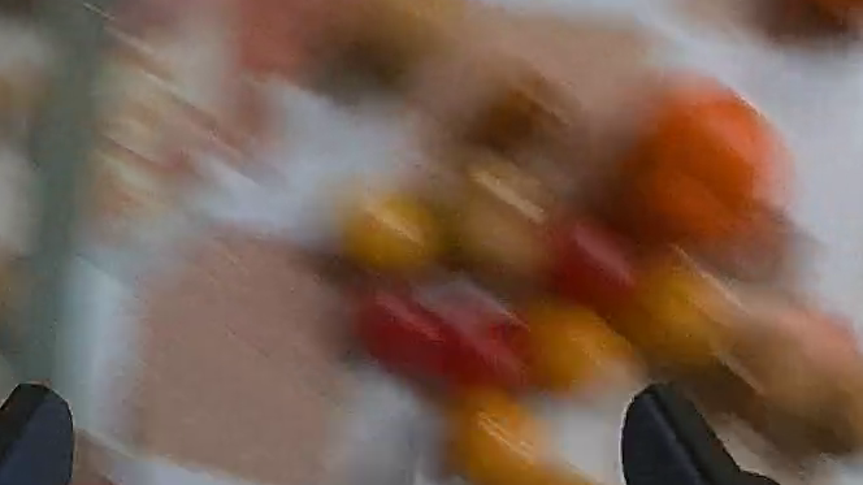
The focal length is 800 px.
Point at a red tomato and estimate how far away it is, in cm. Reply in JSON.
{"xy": [592, 262], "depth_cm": 16.6}
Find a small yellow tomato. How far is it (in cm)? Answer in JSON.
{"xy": [389, 226], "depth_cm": 17.5}
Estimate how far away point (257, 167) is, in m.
0.204
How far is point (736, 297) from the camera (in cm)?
17.4
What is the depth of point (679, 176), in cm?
15.3
